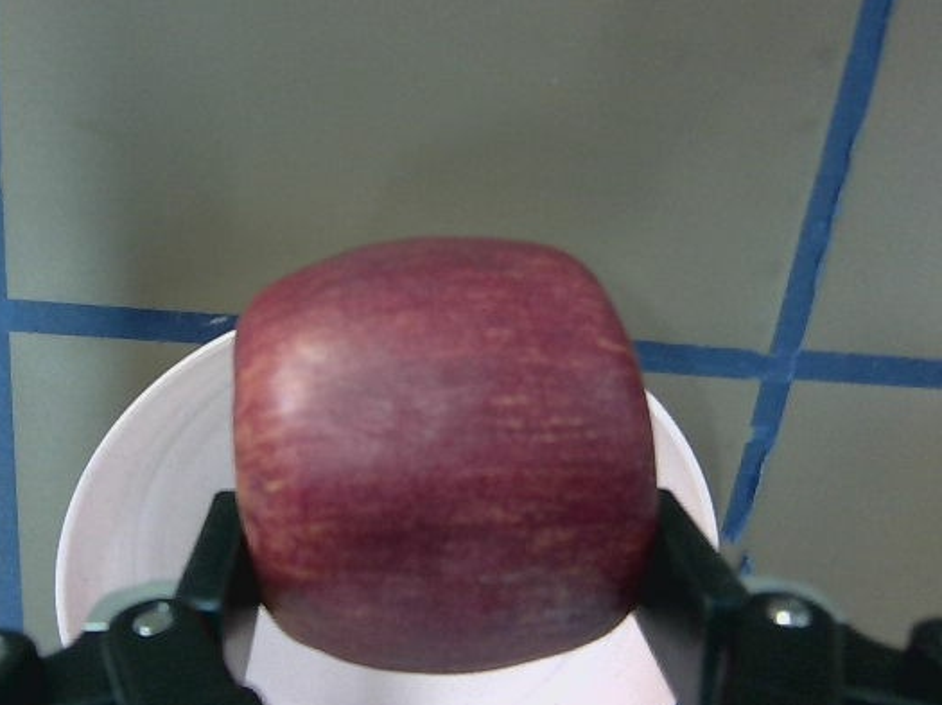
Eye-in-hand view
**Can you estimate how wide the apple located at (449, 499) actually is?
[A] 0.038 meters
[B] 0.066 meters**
[B]

